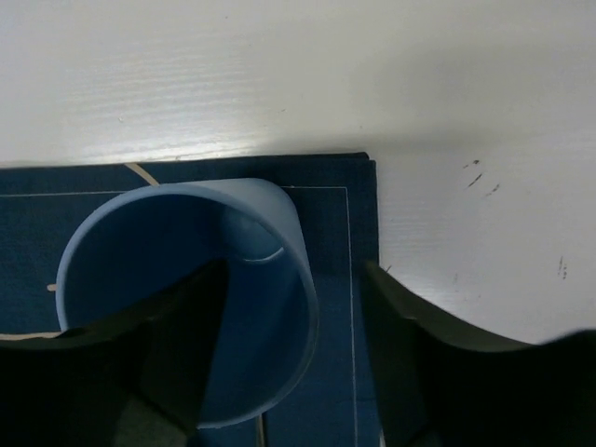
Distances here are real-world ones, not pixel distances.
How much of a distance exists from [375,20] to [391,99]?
46 millimetres

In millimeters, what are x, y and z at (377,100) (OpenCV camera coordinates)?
(44, -74, 223)

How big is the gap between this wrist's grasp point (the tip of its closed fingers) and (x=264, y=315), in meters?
0.052

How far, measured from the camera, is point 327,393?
0.885ft

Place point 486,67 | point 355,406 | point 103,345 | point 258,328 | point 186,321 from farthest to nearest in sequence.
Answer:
point 355,406 → point 486,67 → point 258,328 → point 186,321 → point 103,345

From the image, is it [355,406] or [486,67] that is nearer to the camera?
[486,67]

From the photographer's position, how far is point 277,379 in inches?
5.17

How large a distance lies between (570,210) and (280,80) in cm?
20.4

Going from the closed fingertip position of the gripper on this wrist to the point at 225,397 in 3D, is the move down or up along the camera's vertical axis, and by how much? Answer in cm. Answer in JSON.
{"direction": "down", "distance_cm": 4.6}

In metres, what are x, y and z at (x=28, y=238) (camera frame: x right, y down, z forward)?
(-0.191, 0.012, 0.248)

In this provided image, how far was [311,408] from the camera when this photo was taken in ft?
0.897

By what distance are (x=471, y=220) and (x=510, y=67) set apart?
0.312 ft

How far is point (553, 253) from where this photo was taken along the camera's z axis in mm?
243

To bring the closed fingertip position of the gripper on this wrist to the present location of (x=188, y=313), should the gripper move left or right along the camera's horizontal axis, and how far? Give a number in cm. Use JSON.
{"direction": "left", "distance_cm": 2.7}

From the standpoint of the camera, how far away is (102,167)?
235 mm

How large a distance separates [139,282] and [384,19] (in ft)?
0.640

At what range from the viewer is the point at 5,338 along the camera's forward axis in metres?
0.266

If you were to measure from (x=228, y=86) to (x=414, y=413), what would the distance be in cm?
20.5

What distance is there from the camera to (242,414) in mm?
124

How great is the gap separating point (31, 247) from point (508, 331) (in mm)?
339

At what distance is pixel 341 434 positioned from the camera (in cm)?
27.8

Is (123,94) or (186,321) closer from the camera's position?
(186,321)

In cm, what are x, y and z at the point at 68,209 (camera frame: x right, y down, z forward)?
(-15.9, -0.8, 24.2)

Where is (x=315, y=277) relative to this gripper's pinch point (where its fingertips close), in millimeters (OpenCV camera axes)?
(12, 19, 100)

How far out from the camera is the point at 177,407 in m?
0.093

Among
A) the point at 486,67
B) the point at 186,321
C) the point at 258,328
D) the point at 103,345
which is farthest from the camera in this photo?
the point at 486,67
